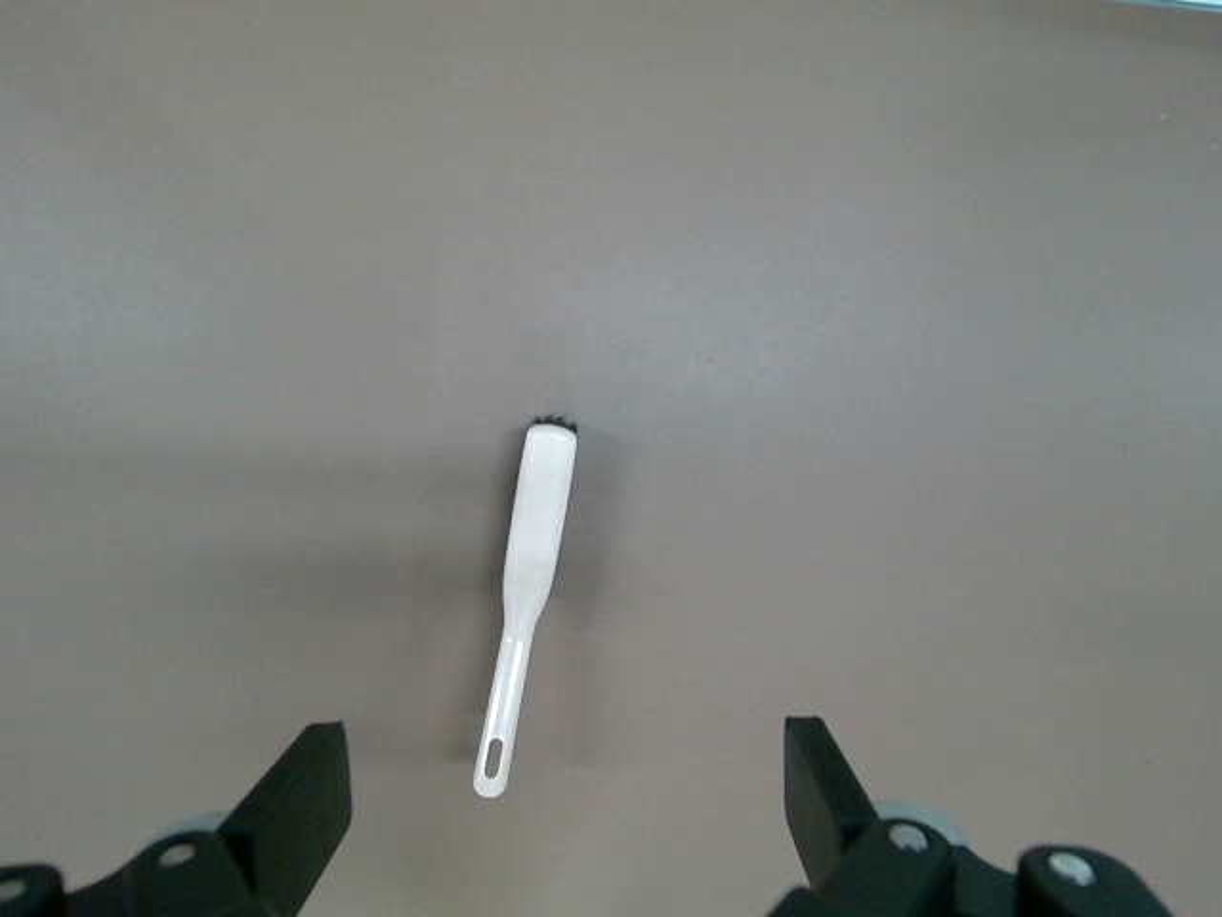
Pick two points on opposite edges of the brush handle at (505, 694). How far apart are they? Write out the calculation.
Real size ≈ 12.0 cm
Edge pixels: (487, 797), (517, 634)
Size in the image = sqrt((517 - 487)^2 + (797 - 634)^2) = 166 px
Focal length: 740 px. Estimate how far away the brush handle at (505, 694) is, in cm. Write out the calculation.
Distance = focal length * real size / size in the image = 740 * 12.0 / 166 = 53.5 cm
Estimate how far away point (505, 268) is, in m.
0.582
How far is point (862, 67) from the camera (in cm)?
58.0
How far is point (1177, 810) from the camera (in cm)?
64.9
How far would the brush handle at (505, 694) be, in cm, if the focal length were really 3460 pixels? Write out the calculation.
Distance = focal length * real size / size in the image = 3460 * 12.0 / 166 = 250.1 cm
